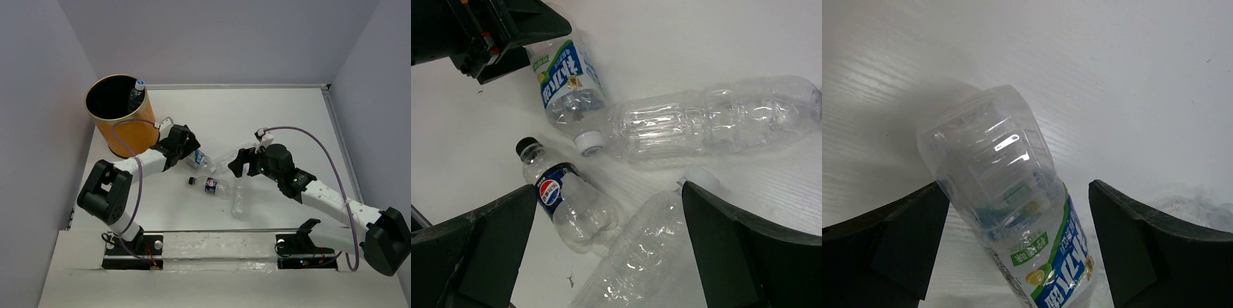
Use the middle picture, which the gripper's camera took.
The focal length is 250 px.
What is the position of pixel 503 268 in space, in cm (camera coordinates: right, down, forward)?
(-4.9, 4.8, 10.7)

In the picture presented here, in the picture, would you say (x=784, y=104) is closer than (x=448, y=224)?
No

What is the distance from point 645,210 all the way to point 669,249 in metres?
0.039

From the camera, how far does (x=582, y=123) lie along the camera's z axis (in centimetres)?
26.7

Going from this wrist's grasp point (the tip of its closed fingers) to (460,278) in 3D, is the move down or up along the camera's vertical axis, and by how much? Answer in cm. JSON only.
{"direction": "down", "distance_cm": 1.9}

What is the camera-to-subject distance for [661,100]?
0.230 metres

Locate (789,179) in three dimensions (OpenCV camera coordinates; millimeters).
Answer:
(155, 21, 226)

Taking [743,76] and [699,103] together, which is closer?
[699,103]

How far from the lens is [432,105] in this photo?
1.519 ft

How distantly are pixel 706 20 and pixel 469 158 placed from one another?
0.385 meters

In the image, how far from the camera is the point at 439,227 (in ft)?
0.281

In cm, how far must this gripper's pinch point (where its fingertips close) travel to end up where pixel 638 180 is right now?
13.5

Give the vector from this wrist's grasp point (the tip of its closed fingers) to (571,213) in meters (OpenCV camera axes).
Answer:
(-0.039, 0.036, 0.093)

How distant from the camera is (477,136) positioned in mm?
397

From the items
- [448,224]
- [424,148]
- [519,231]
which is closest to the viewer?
[448,224]

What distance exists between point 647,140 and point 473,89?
34.3 centimetres

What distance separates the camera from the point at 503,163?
0.365 metres

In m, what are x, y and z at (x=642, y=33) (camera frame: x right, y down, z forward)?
(0.032, -0.152, 0.315)

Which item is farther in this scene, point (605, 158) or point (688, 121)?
point (605, 158)

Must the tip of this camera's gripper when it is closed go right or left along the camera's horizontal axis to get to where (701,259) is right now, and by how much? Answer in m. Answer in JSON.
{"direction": "right", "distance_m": 0.043}

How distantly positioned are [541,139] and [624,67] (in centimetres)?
14.5

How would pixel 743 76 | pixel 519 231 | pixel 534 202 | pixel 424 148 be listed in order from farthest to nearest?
pixel 424 148 → pixel 743 76 → pixel 534 202 → pixel 519 231

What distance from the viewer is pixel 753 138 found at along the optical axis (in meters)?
0.207

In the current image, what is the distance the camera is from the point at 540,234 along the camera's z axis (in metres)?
0.318

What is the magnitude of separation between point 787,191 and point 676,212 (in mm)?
105

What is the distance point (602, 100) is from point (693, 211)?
7.25 inches

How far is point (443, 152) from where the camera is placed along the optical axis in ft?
1.391
